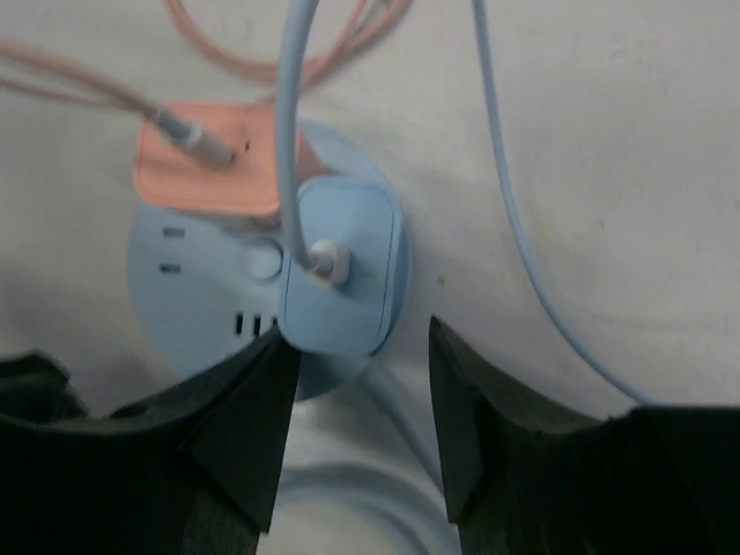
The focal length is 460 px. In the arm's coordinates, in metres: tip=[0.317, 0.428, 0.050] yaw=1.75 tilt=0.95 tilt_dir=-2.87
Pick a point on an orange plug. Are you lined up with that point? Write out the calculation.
Orange plug: pixel (170, 179)
Where the gripper would land if lowered straight down: (363, 331)
Offset right in the image: about -0.043 m
Offset up in the image: about 0.041 m
Image right, in the arm's axes = (cos(yaw), sin(yaw)) = (cos(1.75), sin(1.75)) = (-0.178, 0.984)
Image up, in the arm's axes = (-sin(yaw), cos(yaw)) = (-0.984, -0.178)
Move = offset right * image right + offset up * image up = -0.043 * (-0.178, 0.984) + 0.041 * (-0.984, -0.178) = (-0.033, -0.050) m
New position = tip + move = (0.317, 0.428) + (-0.033, -0.050) = (0.284, 0.378) m
Distance to move = sqrt((-0.033)^2 + (-0.050)^2) = 0.060 m
Lined up (within 0.02 m)? 0.060 >= 0.02, so no
